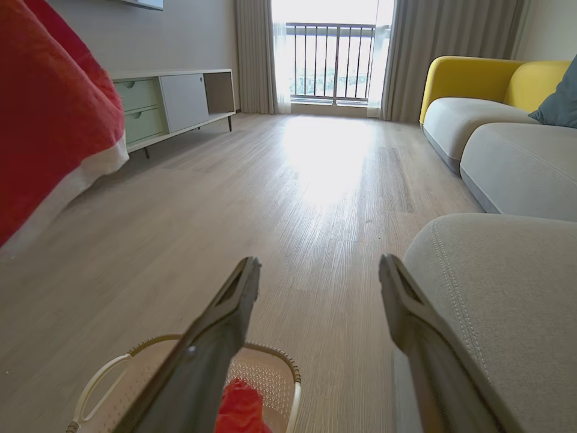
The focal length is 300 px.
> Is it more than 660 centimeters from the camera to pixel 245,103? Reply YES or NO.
NO.
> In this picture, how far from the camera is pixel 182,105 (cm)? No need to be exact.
192 centimeters.
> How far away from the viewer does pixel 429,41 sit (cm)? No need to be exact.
297 centimeters.
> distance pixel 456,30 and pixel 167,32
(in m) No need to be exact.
2.73 meters.
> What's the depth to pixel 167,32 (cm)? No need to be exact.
227 centimeters.
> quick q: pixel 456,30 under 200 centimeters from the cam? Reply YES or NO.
NO.
